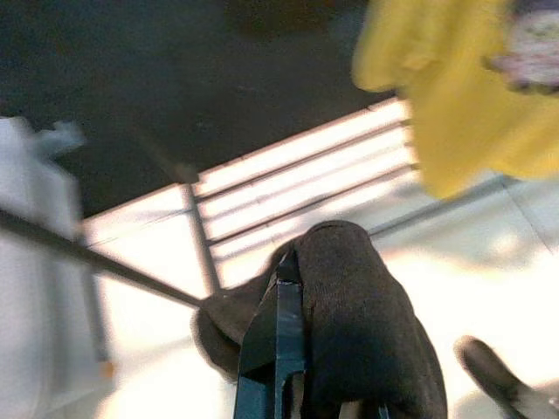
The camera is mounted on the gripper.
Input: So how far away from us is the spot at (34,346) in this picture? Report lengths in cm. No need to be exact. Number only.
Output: 48
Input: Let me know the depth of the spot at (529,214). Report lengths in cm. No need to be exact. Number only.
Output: 71
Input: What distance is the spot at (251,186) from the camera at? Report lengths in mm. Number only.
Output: 852
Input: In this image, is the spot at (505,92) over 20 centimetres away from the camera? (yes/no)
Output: yes
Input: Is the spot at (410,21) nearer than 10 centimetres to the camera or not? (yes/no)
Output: no
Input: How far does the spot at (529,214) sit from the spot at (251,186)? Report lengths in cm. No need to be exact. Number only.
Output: 60
